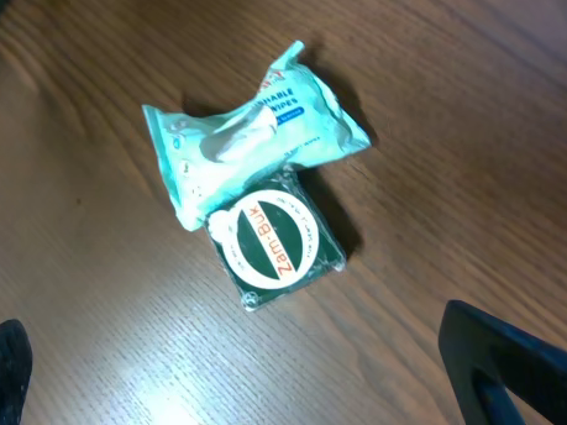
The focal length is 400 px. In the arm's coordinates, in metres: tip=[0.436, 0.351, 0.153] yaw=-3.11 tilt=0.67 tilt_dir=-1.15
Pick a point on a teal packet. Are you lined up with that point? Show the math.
Teal packet: at (293, 127)
Going straight down, the gripper lands at: (299, 304)
Offset right in the picture ≈ 0.004 m
Offset up in the picture ≈ 0.096 m
Picture right, in the arm's axes = (cos(yaw), sin(yaw)) = (cos(-3.11), sin(-3.11)) = (-1.000, -0.032)
Picture up, in the arm's axes = (-sin(yaw), cos(yaw)) = (0.032, -1.000)
Move = offset right × picture right + offset up × picture up = 0.004 × (-1.000, -0.032) + 0.096 × (0.032, -1.000) = (-0.001, -0.096) m
Goal = tip + move = (0.436, 0.351) + (-0.001, -0.096) = (0.435, 0.255) m
Length of the move = √((-0.001)² + (-0.096)²) = 0.096 m
Lined up (within 0.02 m)? 0.096 ≥ 0.02, so no
